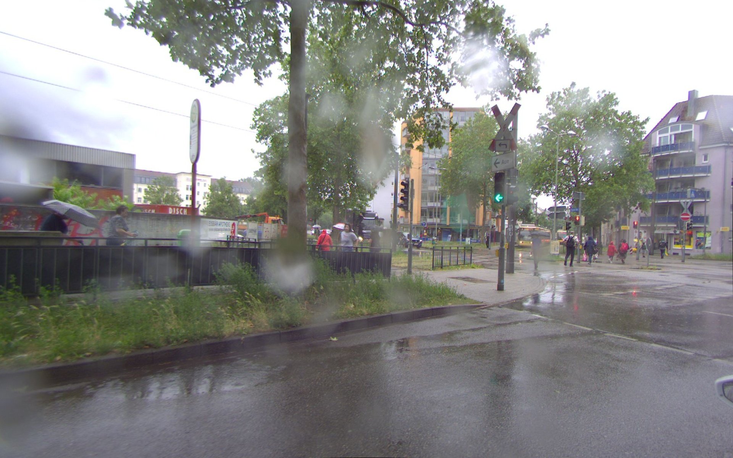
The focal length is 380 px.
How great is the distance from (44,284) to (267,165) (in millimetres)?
23500

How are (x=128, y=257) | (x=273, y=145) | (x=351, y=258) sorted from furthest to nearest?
1. (x=273, y=145)
2. (x=351, y=258)
3. (x=128, y=257)

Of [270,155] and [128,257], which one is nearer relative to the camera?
[128,257]

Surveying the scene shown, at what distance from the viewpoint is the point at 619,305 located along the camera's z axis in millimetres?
7899

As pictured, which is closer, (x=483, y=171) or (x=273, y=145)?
(x=483, y=171)

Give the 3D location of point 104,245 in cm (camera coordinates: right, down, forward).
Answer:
(-433, 22, 616)

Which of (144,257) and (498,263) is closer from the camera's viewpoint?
(144,257)

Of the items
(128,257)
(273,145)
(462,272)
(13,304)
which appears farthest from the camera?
(273,145)

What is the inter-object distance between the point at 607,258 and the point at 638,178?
574 inches

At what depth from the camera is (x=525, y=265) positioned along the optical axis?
691 inches

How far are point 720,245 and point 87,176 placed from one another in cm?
5910

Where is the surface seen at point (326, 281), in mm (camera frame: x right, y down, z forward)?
(-834, 923, 7284)

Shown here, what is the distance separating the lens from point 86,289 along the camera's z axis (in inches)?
230

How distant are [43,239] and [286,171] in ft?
12.4

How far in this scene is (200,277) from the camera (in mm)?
7197

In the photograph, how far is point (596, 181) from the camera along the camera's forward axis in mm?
33630

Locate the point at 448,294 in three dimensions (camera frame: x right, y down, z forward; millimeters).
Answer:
(1760, 1351, 8369)

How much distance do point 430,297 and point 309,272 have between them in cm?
260

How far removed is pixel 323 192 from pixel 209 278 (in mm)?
36261

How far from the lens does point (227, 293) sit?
6.31 meters

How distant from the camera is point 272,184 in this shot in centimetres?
2821

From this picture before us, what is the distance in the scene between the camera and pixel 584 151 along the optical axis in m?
38.3

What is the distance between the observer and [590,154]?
34.5m
